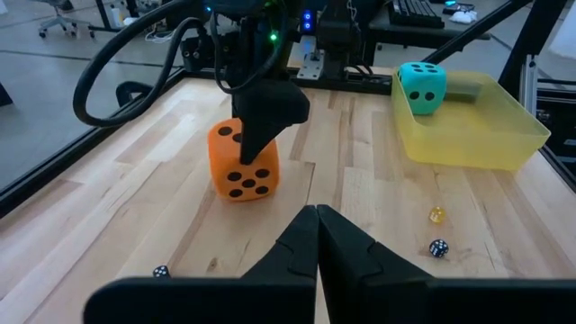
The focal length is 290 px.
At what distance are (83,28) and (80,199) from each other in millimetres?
5232

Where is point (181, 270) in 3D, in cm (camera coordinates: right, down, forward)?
(-11.3, 11.0, 30.1)

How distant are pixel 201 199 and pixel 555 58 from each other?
14.840 ft

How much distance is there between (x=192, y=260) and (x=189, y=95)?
427 mm

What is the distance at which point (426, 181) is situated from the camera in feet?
1.374

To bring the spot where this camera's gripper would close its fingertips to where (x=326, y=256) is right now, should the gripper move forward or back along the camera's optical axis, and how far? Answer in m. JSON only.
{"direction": "back", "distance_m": 0.024}

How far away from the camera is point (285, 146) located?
0.484 m

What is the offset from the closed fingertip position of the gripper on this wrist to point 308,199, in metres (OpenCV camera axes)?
(0.013, 0.027, 0.278)

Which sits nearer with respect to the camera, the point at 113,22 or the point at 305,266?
the point at 305,266

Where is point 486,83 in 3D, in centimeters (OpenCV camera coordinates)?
(39.0, -16.3, 57.5)

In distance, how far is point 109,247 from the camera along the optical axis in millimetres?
322

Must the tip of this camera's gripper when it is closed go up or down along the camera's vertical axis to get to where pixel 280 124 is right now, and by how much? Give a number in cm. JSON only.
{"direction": "up", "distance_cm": 5.5}

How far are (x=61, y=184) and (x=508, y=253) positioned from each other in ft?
1.876

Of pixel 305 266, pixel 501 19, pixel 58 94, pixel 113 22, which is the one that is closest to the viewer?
pixel 305 266

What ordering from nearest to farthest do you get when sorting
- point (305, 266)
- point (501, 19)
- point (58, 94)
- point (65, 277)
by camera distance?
point (305, 266) < point (65, 277) < point (501, 19) < point (58, 94)

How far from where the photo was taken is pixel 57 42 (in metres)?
3.939

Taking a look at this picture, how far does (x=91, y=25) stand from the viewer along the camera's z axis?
4174 millimetres

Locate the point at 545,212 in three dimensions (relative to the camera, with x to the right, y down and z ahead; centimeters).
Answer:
(32.9, 6.2, 37.1)

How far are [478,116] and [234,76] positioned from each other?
20.04 inches

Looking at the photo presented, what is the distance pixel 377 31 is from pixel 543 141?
26.46 inches

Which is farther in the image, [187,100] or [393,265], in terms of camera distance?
[187,100]

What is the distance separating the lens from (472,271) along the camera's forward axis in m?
0.304

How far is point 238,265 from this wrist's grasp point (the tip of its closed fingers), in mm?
225

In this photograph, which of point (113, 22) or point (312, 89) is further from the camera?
point (113, 22)

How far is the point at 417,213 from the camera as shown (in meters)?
0.369

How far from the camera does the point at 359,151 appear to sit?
1.558 feet

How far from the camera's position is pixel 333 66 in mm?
651
